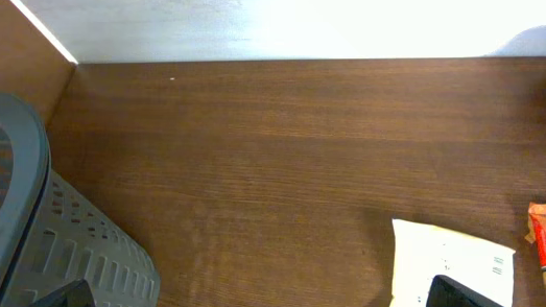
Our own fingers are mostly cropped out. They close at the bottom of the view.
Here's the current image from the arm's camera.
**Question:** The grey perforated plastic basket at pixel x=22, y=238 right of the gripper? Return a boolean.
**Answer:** false

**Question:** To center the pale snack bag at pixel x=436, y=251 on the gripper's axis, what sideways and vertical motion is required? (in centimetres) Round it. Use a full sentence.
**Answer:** To center the pale snack bag at pixel x=436, y=251 on the tool axis, the gripper moves 18 centimetres right and 15 centimetres down.

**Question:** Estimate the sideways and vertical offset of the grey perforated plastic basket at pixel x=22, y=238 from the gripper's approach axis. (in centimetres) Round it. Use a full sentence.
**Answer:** The sideways and vertical offset from the gripper's axis to the grey perforated plastic basket at pixel x=22, y=238 is 12 centimetres left and 3 centimetres down.

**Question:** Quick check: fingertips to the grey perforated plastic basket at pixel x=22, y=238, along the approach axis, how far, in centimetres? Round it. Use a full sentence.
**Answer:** Measured along the approach axis, the fingertips are short of the grey perforated plastic basket at pixel x=22, y=238 by 7 centimetres.

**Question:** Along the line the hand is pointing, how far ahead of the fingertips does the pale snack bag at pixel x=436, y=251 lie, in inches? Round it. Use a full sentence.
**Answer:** To be level with the pale snack bag at pixel x=436, y=251, the gripper must still advance 8 inches.

